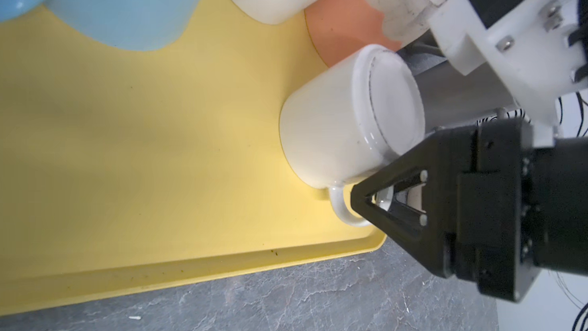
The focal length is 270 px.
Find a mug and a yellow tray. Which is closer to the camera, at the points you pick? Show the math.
Mug: at (353, 121), depth ≈ 16.8 cm
Yellow tray: at (111, 178), depth ≈ 13.8 cm
Comparison: 13.8 < 16.8
Closer to the camera: yellow tray
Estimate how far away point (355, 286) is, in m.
0.259
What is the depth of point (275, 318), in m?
0.197
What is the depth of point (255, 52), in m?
0.206
